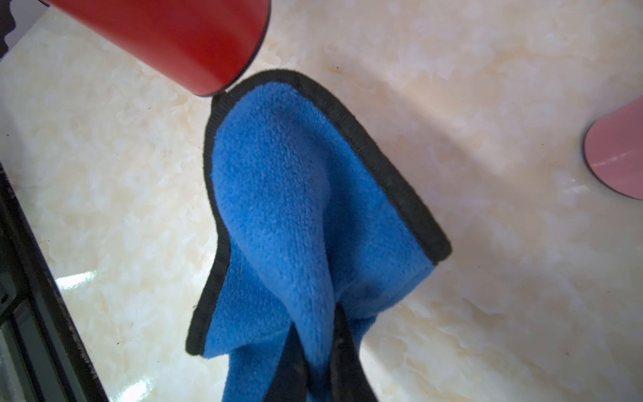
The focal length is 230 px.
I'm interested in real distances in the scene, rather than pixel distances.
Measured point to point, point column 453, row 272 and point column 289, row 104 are 18.7 centimetres apart.
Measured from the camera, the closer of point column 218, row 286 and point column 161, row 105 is point column 218, row 286.
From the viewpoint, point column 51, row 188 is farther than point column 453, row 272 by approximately 9.6 centimetres.
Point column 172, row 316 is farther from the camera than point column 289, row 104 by 12.1 centimetres.
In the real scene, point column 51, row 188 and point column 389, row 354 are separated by 42.9 centimetres, point to point.
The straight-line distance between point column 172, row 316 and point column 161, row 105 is 24.1 centimetres.
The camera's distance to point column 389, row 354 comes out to 18.0 centimetres.
